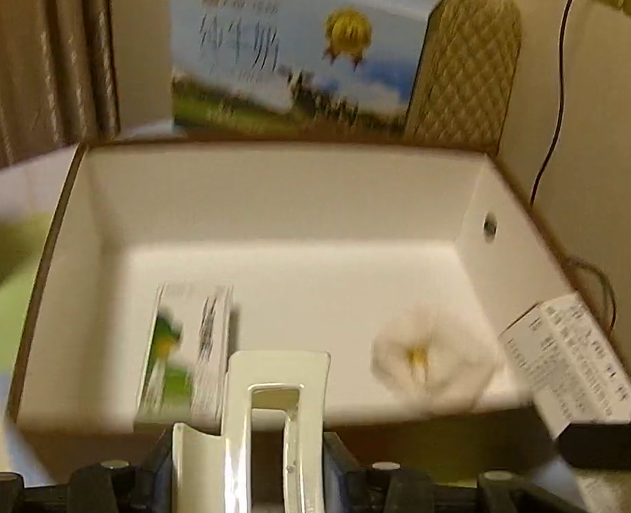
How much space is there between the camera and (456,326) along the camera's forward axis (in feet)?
1.281

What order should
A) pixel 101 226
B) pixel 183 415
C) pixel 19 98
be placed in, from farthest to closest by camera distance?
pixel 19 98, pixel 101 226, pixel 183 415

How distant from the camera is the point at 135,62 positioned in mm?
1147

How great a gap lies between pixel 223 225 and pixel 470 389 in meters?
0.245

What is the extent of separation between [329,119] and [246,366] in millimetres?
426

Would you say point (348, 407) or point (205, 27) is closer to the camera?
point (348, 407)

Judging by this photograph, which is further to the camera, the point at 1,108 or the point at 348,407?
the point at 1,108

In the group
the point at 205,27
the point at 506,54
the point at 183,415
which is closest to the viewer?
the point at 183,415

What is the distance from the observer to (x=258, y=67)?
52.2 centimetres

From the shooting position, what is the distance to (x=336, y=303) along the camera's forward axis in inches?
16.88

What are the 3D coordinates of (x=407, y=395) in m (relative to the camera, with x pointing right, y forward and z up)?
(0.069, 0.363, -0.099)

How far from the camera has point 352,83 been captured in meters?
0.498

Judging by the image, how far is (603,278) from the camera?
842 mm

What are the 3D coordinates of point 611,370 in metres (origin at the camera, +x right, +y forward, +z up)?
(0.127, 0.189, -0.044)

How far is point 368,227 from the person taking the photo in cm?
47.4

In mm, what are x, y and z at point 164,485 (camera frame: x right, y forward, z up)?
(-35, 109, -53)

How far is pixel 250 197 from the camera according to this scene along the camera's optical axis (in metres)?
0.427

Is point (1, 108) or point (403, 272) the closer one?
point (403, 272)

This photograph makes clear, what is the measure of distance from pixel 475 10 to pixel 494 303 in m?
0.549

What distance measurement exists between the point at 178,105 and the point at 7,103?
1.005 metres

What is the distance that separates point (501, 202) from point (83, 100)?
123.2 centimetres

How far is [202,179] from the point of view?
405 mm

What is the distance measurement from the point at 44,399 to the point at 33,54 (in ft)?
4.099
